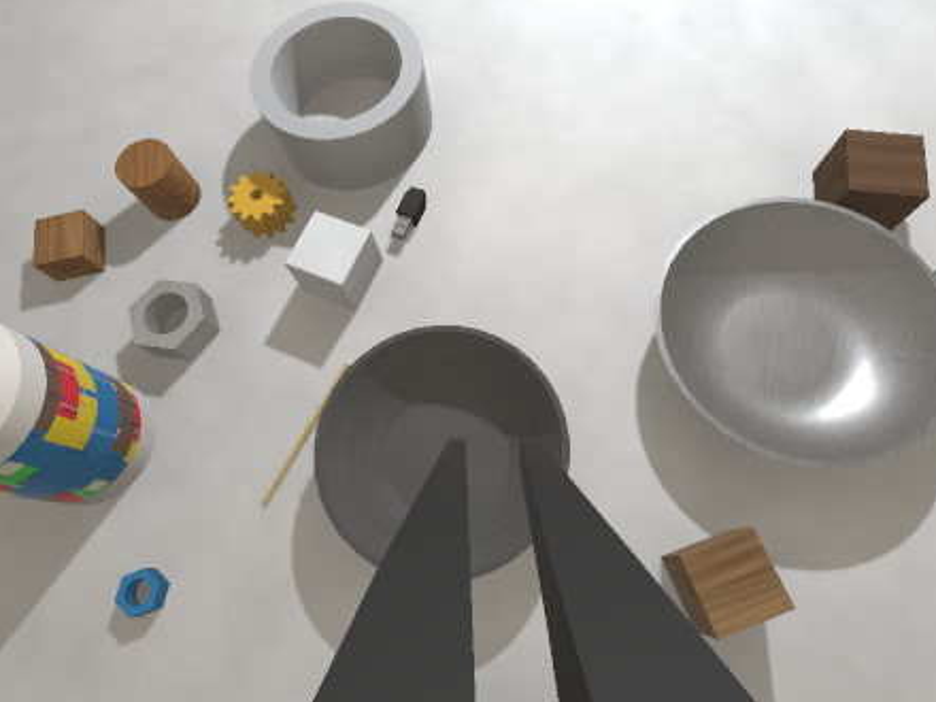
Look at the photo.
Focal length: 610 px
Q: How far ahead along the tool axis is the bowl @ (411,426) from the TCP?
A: ~0.131 m
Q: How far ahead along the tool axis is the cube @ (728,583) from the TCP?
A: ~0.054 m
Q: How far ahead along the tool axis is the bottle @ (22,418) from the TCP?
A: ~0.063 m
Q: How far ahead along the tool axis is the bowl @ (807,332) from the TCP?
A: ~0.146 m
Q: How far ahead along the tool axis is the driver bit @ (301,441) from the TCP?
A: ~0.132 m
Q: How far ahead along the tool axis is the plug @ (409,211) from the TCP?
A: ~0.200 m
